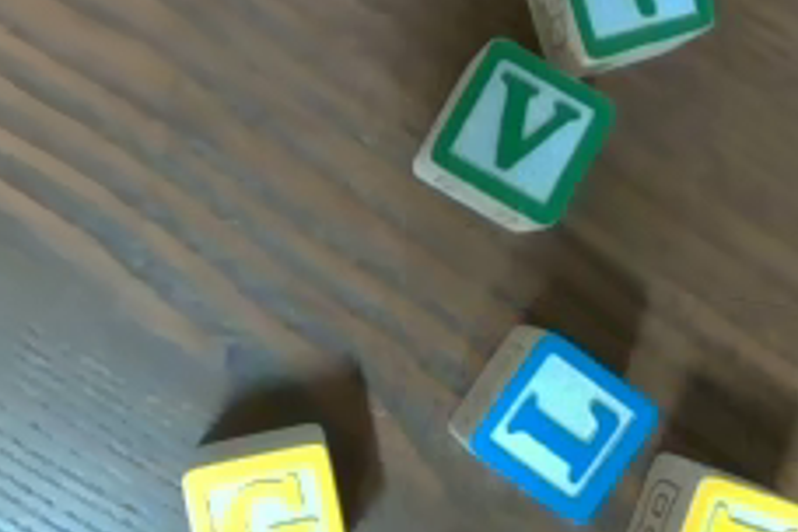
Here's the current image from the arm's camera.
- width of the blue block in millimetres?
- 30 mm
